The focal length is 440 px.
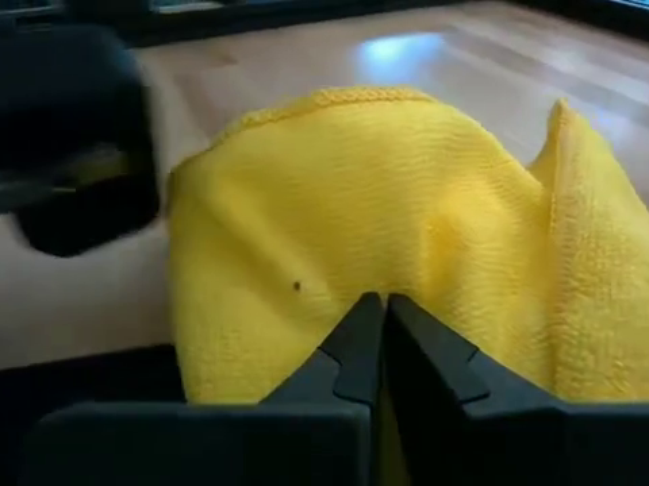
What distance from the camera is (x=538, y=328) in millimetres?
109

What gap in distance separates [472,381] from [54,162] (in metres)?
0.108

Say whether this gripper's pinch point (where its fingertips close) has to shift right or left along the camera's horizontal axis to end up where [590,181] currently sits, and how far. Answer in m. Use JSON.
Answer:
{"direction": "right", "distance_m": 0.069}

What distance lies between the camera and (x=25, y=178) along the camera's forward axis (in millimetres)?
111

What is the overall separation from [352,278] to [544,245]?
59 mm

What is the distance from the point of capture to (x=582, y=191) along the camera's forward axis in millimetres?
133

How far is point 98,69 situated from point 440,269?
0.096 meters

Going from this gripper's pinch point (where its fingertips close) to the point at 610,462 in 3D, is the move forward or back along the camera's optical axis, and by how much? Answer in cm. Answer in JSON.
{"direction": "back", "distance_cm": 7.5}

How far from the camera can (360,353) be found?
73 mm

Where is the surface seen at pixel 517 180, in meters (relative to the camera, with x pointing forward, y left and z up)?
(0.137, -0.062, 0.020)

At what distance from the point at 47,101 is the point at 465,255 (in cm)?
10.4

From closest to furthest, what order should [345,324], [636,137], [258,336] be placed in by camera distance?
[345,324]
[258,336]
[636,137]

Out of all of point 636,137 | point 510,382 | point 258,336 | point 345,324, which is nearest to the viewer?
point 510,382

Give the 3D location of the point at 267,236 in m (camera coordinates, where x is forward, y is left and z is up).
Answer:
(0.124, 0.016, 0.002)

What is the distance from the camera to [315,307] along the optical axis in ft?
0.372

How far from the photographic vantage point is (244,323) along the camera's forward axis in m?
0.114

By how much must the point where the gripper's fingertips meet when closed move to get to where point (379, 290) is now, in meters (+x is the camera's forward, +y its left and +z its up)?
(0.005, 0.003, 0.006)

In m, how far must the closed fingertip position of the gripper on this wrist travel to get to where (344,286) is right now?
0.016

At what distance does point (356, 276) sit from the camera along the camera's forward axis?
115mm

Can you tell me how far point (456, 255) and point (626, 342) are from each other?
0.048 meters

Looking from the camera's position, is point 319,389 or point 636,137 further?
point 636,137

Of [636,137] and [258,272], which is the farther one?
[636,137]

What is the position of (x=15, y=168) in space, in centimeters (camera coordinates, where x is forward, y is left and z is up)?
(10.6, 7.2, 1.7)

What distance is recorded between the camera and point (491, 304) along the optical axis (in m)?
0.110

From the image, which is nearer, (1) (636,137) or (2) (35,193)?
(2) (35,193)

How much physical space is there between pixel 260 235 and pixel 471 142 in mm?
72

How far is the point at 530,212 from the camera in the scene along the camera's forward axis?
13.2 centimetres
